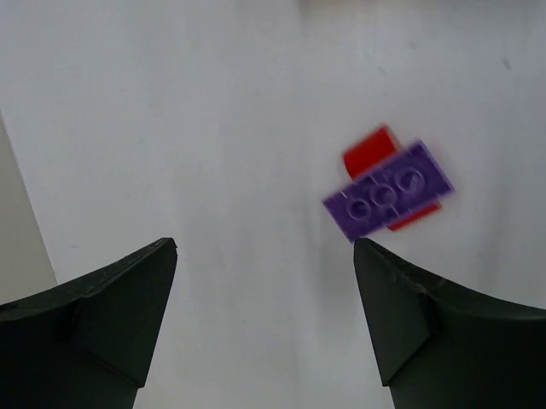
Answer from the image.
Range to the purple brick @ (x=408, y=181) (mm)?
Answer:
Approx. 171 mm.
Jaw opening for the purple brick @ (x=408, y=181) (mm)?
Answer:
Approx. 31 mm.
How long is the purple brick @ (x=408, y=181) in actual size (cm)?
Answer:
Approx. 6 cm.
